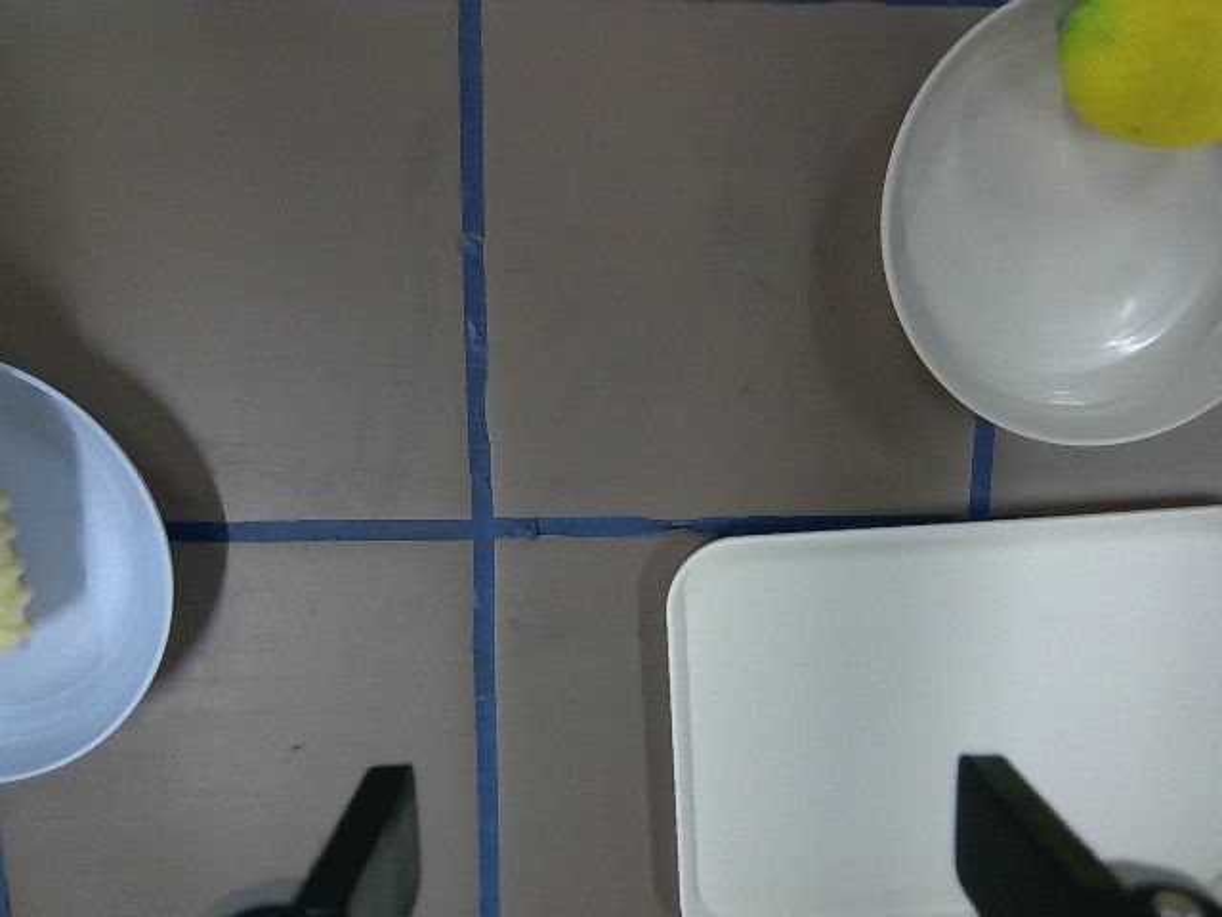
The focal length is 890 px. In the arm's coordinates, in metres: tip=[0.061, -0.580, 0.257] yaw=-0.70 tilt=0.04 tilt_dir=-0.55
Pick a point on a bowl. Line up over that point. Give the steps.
Bowl: at (90, 533)
Going straight down, the gripper lands at: (622, 521)
Offset right in the picture ≈ -0.247 m
Offset up in the picture ≈ 0.001 m
Picture right, in the arm's axes = (cos(yaw), sin(yaw)) = (cos(-0.70), sin(-0.70)) = (0.765, -0.644)
Picture up, in the arm's axes = (-sin(yaw), cos(yaw)) = (0.644, 0.765)
Move = offset right * picture right + offset up * picture up = -0.247 * (0.765, -0.644) + 0.001 * (0.644, 0.765) = (-0.188, 0.160) m
New position = tip + move = (0.061, -0.580) + (-0.188, 0.160) = (-0.127, -0.420) m
Length of the move = sqrt((-0.188)^2 + 0.160^2) = 0.247 m
Lined up to begin with (within 0.02 m)? 0.247 >= 0.02, so no
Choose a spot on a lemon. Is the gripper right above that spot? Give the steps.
Lemon: at (1138, 58)
Going straight down, the gripper lands at: (622, 521)
Offset right in the picture ≈ 0.201 m
Offset up in the picture ≈ 0.189 m
Picture right, in the arm's axes = (cos(yaw), sin(yaw)) = (cos(-0.70), sin(-0.70)) = (0.765, -0.644)
Picture up, in the arm's axes = (-sin(yaw), cos(yaw)) = (0.644, 0.765)
Move = offset right * picture right + offset up * picture up = 0.201 * (0.765, -0.644) + 0.189 * (0.644, 0.765) = (0.275, 0.015) m
New position = tip + move = (0.061, -0.580) + (0.275, 0.015) = (0.336, -0.565) m
Length of the move = sqrt(0.275^2 + 0.015^2) = 0.275 m
Lined up (within 0.02 m)? 0.275 >= 0.02, so no
